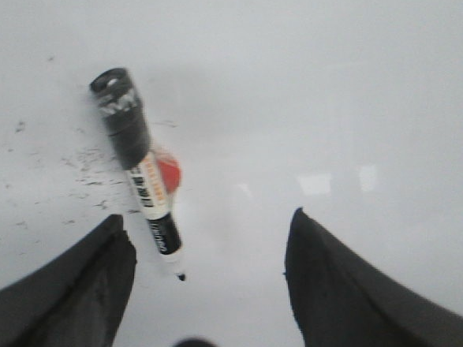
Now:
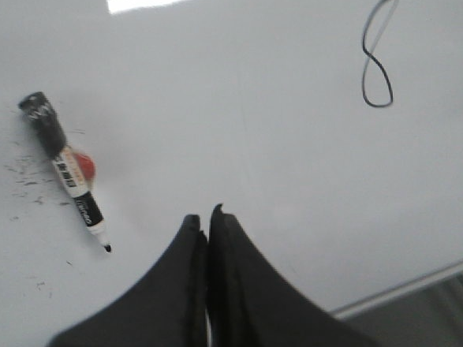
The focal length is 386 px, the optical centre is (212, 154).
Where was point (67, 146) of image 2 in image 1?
[150, 151]
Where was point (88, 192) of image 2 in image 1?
[168, 214]
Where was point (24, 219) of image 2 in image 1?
[82, 224]
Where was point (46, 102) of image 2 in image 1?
[130, 89]
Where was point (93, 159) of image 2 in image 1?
[181, 162]
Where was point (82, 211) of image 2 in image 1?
[157, 237]
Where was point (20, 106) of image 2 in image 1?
[92, 87]
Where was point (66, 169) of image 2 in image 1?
[144, 185]
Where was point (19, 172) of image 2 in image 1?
[80, 168]
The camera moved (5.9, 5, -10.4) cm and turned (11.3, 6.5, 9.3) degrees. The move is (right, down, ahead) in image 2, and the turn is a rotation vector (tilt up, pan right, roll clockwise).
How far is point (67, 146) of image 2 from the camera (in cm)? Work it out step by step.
Match in image 1: (150, 151)
Lens distortion: small
Corrected for the turn = (150, 151) rotated by (-11.3, -6.5, -9.3) degrees = (109, 243)
Parallax in y = 243 - 146 = 97 px
Pixels from centre = 243 - 154 = 89 px
Depth = (focal length * move down - pixels from centre * move ahead) / parallax = (386 * 5 - 89 * (-10.4)) / 97 = (1930 - (-925.6)) / 97 = 2855.6 / 97 = 29.4 cm
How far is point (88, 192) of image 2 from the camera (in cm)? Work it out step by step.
Match in image 1: (168, 214)
Lens distortion: small
Corrected for the turn = (168, 214) rotated by (-11.3, -6.5, -9.3) degrees = (137, 308)
Parallax in y = 308 - 192 = 116 px
Pixels from centre = 308 - 154 = 154 px
Depth = (focal length * move down - pixels from centre * move ahead) / parallax = (386 * 5 - 154 * (-10.4)) / 116 = (1930 - (-1601.6)) / 116 = 3531.6 / 116 = 30.4 cm
